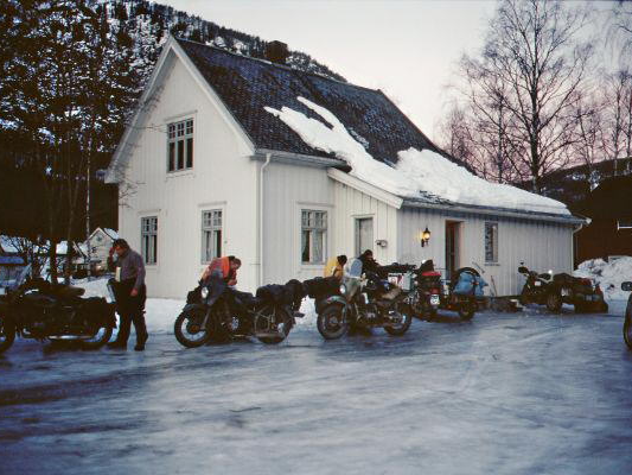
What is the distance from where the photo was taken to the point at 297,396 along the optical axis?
8.08 meters

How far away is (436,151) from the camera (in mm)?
29845

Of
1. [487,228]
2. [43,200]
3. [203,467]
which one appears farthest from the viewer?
[43,200]

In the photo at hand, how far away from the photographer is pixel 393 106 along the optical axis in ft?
103

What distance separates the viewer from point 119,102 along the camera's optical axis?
24.4 metres

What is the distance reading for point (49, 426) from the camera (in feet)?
21.1

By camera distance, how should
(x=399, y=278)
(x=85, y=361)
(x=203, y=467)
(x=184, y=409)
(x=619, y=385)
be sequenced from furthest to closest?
(x=399, y=278), (x=85, y=361), (x=619, y=385), (x=184, y=409), (x=203, y=467)

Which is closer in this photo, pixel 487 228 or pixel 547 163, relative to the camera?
pixel 487 228

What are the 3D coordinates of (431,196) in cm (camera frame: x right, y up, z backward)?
(334, 119, -2254)

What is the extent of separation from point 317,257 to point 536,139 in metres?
17.5

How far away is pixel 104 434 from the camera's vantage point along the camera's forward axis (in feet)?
20.3

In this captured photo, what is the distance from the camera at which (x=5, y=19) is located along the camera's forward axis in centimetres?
970

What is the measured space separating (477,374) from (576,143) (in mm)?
30354

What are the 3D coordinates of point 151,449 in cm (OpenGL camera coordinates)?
(-122, -156, -570)

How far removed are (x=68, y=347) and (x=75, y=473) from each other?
300 inches

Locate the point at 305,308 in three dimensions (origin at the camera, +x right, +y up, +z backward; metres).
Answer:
(-0.26, -1.70, -18.65)

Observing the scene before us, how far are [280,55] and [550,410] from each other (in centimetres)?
2397

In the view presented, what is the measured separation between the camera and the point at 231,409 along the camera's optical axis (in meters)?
7.31

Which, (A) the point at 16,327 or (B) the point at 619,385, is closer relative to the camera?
(B) the point at 619,385

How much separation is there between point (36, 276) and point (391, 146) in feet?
49.8

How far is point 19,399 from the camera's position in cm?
768

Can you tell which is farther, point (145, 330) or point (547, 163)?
point (547, 163)

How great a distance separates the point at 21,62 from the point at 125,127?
48.9 ft
